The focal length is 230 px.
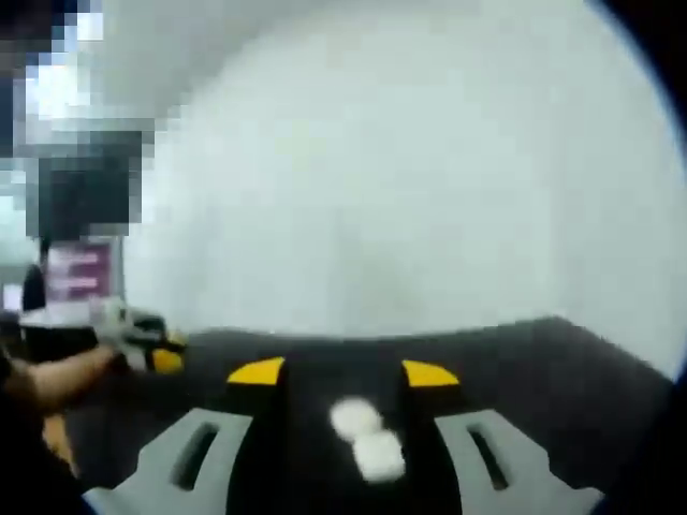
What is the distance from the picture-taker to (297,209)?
69.7cm

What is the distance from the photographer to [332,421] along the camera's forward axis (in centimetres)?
22.2

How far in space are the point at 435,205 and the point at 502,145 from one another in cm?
28.1

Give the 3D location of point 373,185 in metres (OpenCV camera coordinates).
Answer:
(0.082, -0.206, 0.604)

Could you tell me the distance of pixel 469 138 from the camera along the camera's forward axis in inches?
19.30

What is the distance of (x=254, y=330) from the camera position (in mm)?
786

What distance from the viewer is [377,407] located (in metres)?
0.26

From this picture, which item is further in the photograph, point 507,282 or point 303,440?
point 507,282

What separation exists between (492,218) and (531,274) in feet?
0.61

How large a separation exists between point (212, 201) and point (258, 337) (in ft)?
2.04

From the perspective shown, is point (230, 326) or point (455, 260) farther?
point (230, 326)

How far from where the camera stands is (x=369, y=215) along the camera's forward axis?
61.0cm

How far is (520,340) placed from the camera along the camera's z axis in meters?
0.35

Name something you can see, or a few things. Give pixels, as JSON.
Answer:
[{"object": "tabletop", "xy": [558, 365]}]

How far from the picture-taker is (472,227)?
50.7 centimetres

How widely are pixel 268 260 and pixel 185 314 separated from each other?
700 mm

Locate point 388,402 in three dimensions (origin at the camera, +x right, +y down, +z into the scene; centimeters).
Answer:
(6.2, 19.9, 26.6)

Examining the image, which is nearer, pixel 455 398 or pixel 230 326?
pixel 455 398
